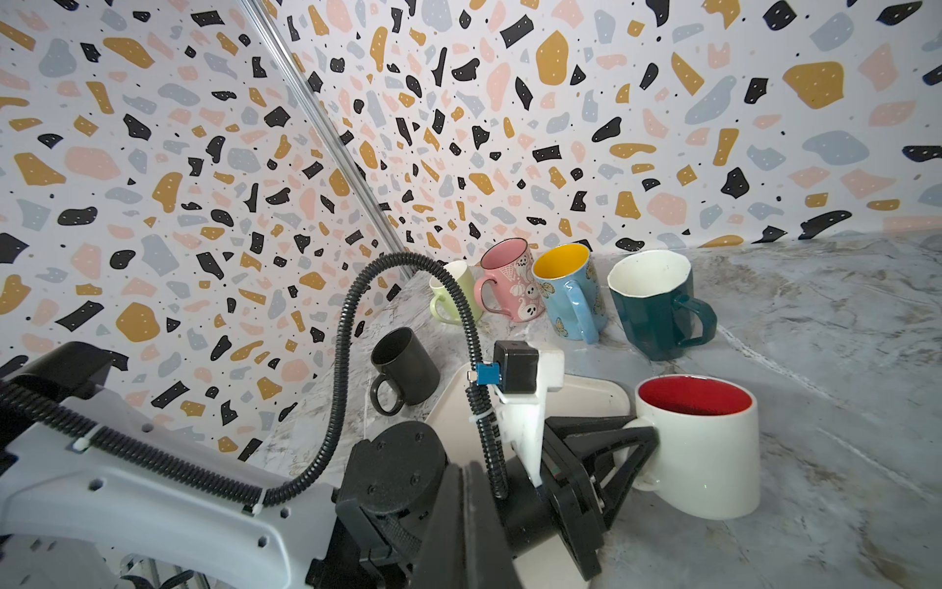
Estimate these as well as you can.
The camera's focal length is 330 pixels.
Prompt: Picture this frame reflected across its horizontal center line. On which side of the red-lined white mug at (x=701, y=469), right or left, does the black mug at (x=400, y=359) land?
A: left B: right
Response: A

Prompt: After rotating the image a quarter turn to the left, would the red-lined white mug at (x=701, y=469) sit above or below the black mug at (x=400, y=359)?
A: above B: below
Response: A

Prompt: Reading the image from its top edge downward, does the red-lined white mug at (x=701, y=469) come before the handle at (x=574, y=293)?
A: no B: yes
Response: A

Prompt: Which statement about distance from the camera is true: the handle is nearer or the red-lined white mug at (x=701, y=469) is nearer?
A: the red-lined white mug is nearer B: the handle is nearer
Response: A

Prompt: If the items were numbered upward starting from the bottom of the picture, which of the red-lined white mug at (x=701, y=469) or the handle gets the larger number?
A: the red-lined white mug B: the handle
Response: B

